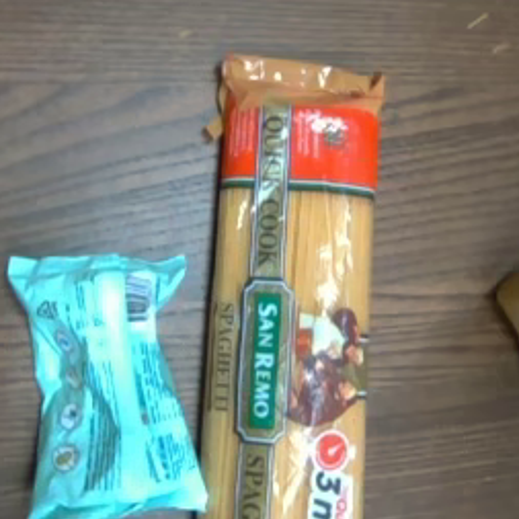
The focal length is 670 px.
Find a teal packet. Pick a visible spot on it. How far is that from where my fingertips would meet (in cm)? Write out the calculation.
Where the fingertips would meet: pixel (229, 470), depth ≈ 9.5 cm
Teal packet: pixel (117, 458), depth ≈ 30.5 cm
Ahead = object depth - fingertip depth = 30.5 - 9.5 = 21.0 cm
Right of the fingertips ≈ -5.3 cm
Down from the fingertips ≈ 6.9 cm
Total distance = sqrt(ahead^2 + right^2 + down^2) = sqrt(21.0^2 + (-5.3)^2 + 6.9^2) = 22.7 cm
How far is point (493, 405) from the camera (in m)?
0.394
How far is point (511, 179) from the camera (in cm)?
41.8
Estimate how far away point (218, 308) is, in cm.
34.3
